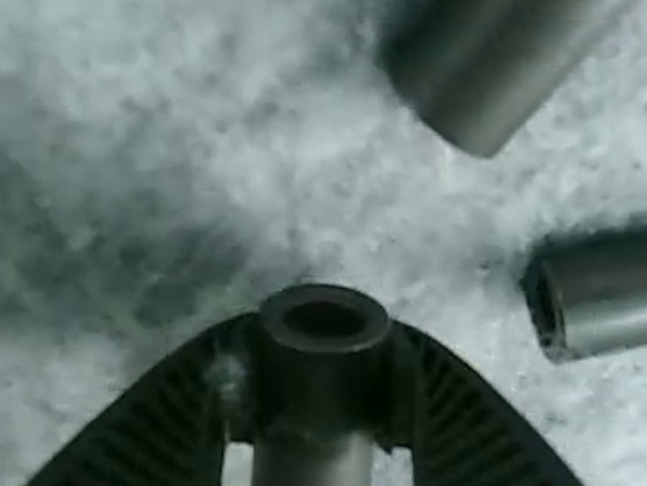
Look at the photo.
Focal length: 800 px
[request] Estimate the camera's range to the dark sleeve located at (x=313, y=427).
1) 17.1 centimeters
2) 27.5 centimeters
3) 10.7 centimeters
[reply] 3)
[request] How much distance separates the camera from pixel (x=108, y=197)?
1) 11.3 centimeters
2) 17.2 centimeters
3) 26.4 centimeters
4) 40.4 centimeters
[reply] 1)
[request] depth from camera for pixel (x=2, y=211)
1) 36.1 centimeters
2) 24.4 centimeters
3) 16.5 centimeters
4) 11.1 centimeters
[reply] 4)
